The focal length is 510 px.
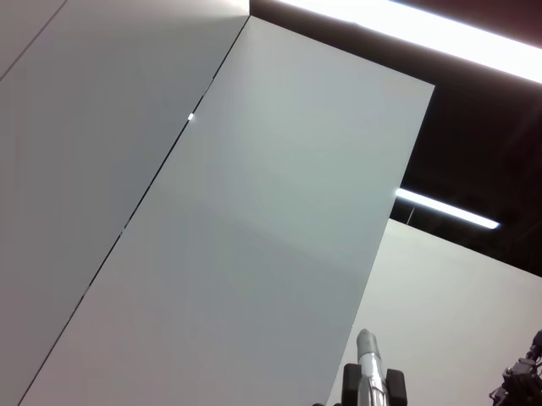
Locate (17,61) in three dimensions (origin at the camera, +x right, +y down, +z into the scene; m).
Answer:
(-0.229, -0.134, 0.482)

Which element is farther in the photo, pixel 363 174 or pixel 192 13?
pixel 363 174

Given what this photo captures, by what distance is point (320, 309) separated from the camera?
821 mm

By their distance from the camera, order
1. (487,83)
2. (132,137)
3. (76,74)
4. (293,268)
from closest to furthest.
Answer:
(76,74) < (132,137) < (293,268) < (487,83)

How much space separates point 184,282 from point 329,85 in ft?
1.560

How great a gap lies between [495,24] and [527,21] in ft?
0.449

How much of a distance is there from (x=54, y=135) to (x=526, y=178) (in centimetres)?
360.3

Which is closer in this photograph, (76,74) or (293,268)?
(76,74)

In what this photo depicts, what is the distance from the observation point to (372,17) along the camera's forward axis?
2.577 m

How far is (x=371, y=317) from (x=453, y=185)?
55.15 inches

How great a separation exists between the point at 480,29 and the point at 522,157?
128.8cm

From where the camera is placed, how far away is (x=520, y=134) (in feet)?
10.672

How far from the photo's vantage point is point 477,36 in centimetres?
248.4

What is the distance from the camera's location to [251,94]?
3.213 ft

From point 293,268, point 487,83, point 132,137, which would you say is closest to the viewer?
point 132,137

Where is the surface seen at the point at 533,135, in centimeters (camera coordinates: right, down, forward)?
(166.3, -43.4, 322.5)

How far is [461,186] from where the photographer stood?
12.627 ft

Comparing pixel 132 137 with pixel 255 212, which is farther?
pixel 255 212

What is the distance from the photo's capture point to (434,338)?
3.022 metres

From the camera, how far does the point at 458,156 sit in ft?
11.804

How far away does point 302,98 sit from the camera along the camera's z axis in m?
0.983

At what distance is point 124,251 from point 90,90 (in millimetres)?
303

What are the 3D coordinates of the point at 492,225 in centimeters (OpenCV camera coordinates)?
(179.7, 15.7, 411.5)
